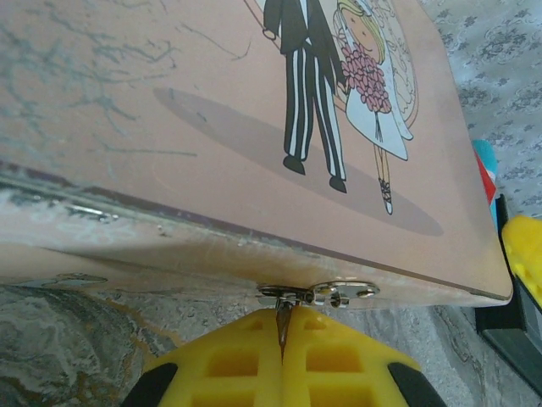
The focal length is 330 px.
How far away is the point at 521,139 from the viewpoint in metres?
0.512

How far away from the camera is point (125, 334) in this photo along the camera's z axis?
117 millimetres

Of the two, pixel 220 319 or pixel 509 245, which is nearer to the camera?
pixel 220 319

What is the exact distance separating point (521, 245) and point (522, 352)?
0.216 meters

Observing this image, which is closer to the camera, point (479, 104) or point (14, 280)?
point (14, 280)

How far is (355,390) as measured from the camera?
5.7 cm

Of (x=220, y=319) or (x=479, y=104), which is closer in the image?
(x=220, y=319)

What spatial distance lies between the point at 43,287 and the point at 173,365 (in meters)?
0.062

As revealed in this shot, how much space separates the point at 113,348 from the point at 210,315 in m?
0.041

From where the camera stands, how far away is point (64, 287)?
0.102m

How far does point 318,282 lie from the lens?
0.086 meters

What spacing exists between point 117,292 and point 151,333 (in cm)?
2.1

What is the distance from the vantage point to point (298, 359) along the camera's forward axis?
64 millimetres

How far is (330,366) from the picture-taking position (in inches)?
2.77

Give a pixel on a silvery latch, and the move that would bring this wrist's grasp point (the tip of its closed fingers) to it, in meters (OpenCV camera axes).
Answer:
(326, 293), offset (0.013, -0.011, -0.005)

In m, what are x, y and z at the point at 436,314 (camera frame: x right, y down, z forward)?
(0.151, 0.100, 0.297)

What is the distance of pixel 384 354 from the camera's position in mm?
65

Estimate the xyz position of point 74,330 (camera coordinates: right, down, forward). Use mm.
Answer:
(-63, 41, 107)
